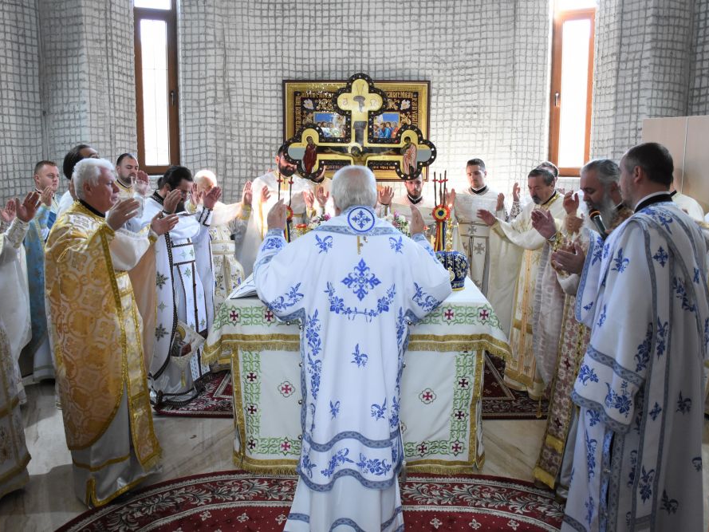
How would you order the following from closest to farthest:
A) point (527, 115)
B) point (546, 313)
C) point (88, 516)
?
1. point (88, 516)
2. point (546, 313)
3. point (527, 115)

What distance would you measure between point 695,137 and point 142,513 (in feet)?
18.8

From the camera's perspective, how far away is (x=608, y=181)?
370 cm

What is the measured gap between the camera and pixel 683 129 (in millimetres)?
6365

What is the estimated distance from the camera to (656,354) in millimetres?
2722

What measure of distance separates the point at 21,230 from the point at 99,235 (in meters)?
1.07

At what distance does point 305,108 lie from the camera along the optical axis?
8.46m

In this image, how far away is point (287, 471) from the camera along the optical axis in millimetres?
4168

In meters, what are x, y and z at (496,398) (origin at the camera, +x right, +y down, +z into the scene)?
(1.22, 1.14, 5.65)

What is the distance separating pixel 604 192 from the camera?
3738 mm

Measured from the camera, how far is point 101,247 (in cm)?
364

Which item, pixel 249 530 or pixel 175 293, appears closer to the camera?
pixel 249 530

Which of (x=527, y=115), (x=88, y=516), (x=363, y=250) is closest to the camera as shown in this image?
(x=363, y=250)

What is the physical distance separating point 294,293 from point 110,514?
5.81 ft

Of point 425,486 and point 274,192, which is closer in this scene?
point 425,486

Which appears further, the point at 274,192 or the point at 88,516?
the point at 274,192

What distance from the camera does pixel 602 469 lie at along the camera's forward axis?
2896 millimetres

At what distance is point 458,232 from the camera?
7.29 metres

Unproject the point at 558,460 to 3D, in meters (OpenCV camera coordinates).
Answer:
(1.21, 1.15, 3.90)

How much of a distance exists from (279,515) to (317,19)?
6.64 m

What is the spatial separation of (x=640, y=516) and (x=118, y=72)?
686 centimetres

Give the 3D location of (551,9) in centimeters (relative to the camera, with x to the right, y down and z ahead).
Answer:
(249, -324, 831)

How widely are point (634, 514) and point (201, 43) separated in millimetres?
7352
